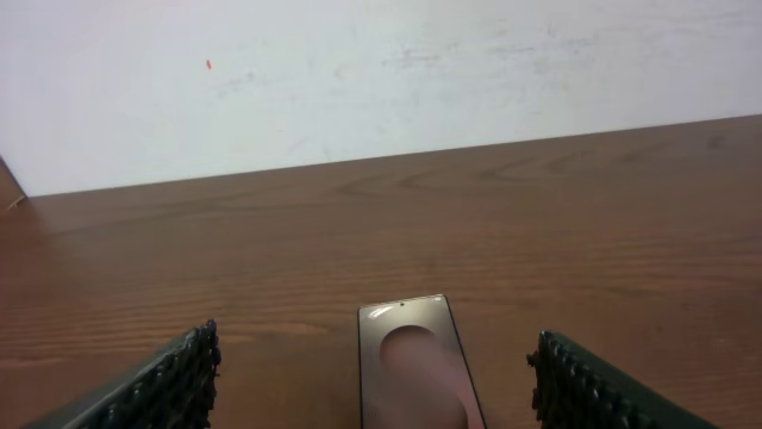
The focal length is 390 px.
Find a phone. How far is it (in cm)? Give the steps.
Pixel: (417, 383)
Edge pixels: (360, 365), (466, 361)
Size in pixels = √((466 - 360)² + (365 - 361)²) = 106 px
True size ≈ 7.7 cm
Distance from the camera = focal length · true size / size in pixels = 390 · 7.7 / 106 = 28.3 cm
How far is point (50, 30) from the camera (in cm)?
50.3
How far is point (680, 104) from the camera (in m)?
0.61
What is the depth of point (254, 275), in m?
0.39
